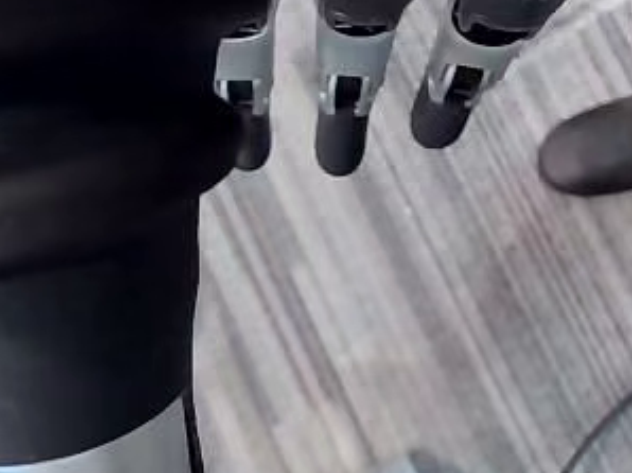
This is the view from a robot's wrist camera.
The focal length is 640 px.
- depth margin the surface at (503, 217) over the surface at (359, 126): 390 millimetres
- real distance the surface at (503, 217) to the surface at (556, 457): 204 millimetres
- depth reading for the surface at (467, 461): 555 millimetres
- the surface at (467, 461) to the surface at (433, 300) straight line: 145 millimetres
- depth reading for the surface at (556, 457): 527 millimetres
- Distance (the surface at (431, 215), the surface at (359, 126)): 425 millimetres
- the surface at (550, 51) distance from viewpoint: 546 millimetres
